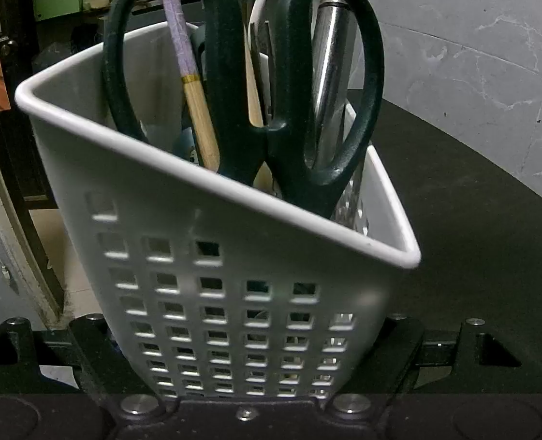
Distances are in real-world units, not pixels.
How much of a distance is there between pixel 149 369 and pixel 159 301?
0.109 ft

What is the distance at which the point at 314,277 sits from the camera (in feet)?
0.231

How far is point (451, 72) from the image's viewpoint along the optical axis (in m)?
0.466

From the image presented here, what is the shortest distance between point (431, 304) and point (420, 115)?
1.370 feet

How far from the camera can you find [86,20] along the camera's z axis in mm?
1499

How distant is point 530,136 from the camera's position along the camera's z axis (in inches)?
14.60

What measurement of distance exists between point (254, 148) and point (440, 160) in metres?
0.401

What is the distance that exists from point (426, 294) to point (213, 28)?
0.232 metres

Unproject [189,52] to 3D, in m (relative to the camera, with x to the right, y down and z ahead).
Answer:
(-0.028, -0.060, 0.117)

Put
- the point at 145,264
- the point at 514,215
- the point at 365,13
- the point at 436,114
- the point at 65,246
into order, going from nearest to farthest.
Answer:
1. the point at 145,264
2. the point at 365,13
3. the point at 514,215
4. the point at 436,114
5. the point at 65,246

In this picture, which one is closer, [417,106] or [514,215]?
[514,215]

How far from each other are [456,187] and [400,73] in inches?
11.61

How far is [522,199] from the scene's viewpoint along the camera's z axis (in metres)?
0.364

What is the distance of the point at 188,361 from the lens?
0.093m

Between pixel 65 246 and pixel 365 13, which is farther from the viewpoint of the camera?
pixel 65 246

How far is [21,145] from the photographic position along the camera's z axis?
4.389 feet

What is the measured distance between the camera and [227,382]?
98mm

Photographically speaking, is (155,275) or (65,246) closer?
(155,275)

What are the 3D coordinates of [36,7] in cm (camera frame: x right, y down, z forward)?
(-116.1, -107.2, 130.1)

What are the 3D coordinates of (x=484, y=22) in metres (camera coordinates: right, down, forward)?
(0.297, -0.267, 0.379)

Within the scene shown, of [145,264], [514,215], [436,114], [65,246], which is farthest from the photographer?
[65,246]

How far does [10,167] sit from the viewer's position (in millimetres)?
807

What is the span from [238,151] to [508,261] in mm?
292
